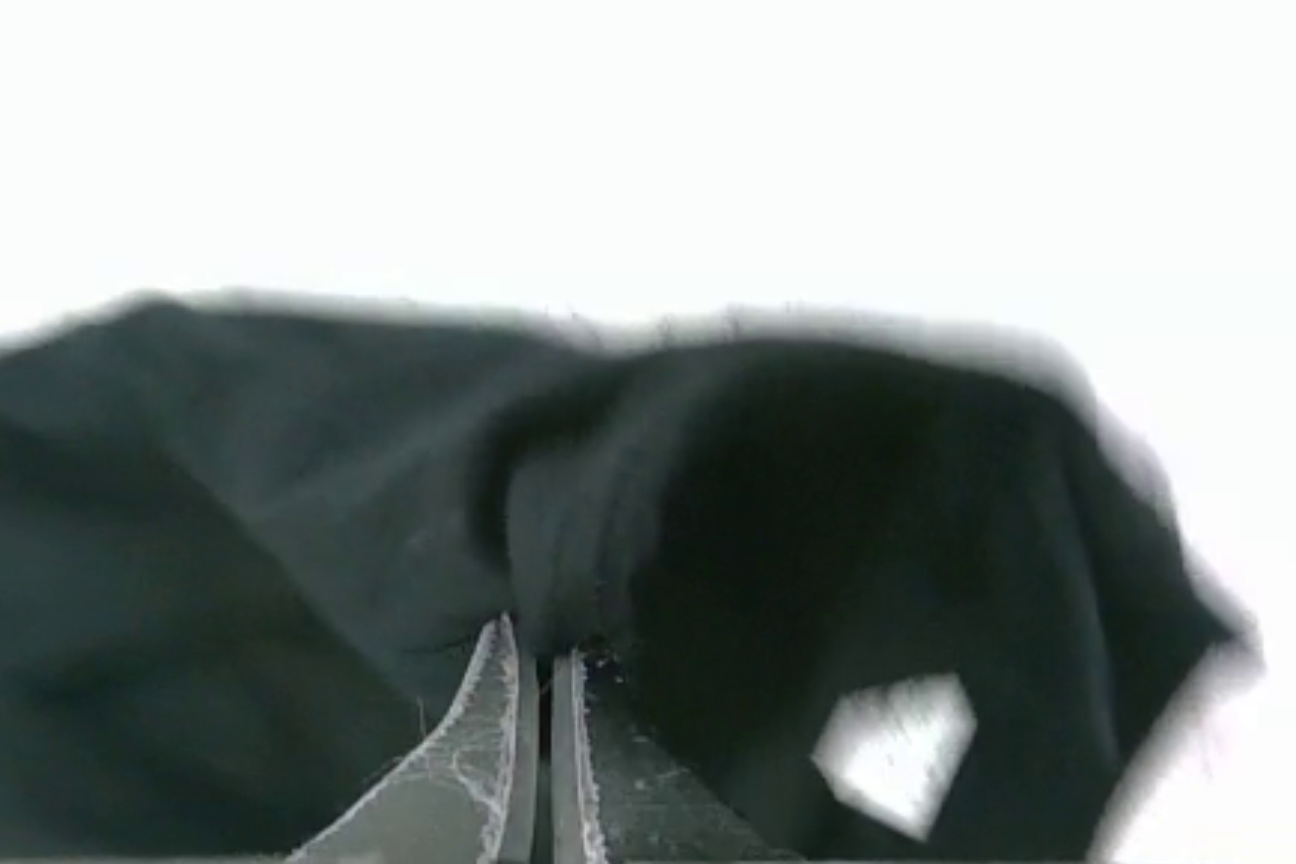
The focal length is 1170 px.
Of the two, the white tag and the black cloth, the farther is the black cloth.
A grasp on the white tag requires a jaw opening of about 2.6 centimeters.
